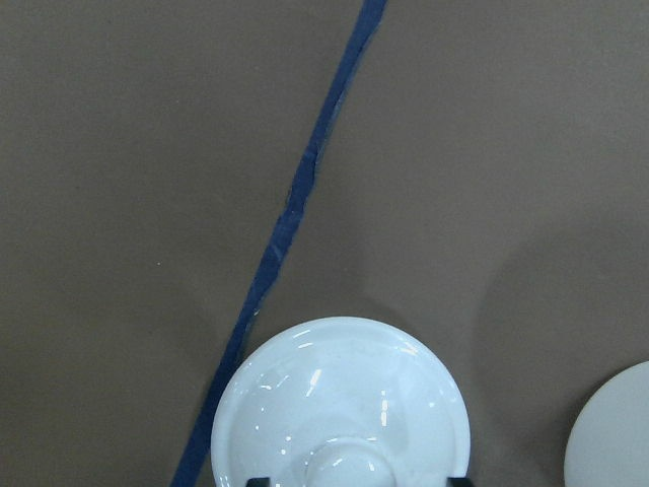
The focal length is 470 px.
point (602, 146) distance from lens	20.7 cm
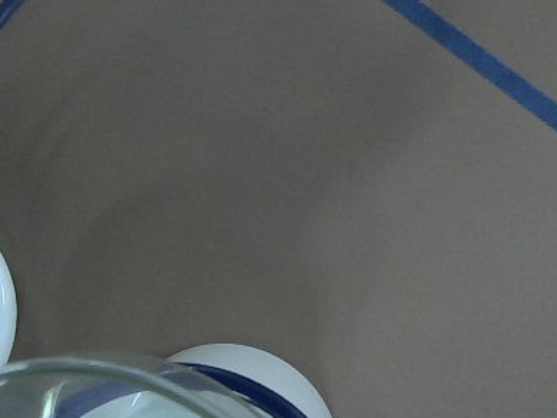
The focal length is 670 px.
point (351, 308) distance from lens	28.3 cm
